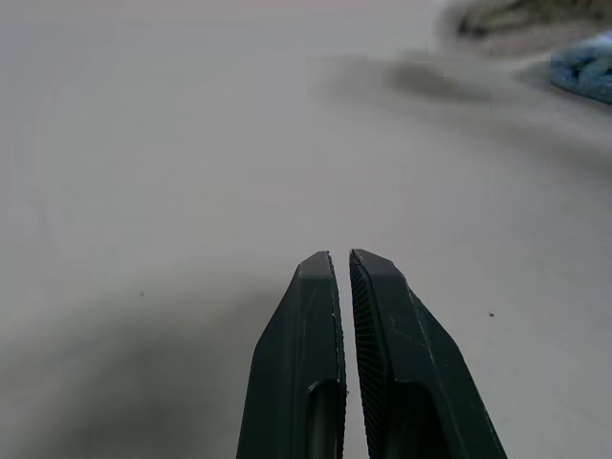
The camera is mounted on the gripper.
- What's the camera depth reading for pixel (326, 265)?
Options: 2.3 inches | 3.4 inches
- 3.4 inches
- What's the camera depth reading for pixel (444, 337)?
Options: 5.7 inches | 2.6 inches
- 2.6 inches
- What's the camera depth reading for pixel (488, 422)?
Options: 4.2 inches | 2.2 inches | 1.2 inches | 7.9 inches
- 2.2 inches
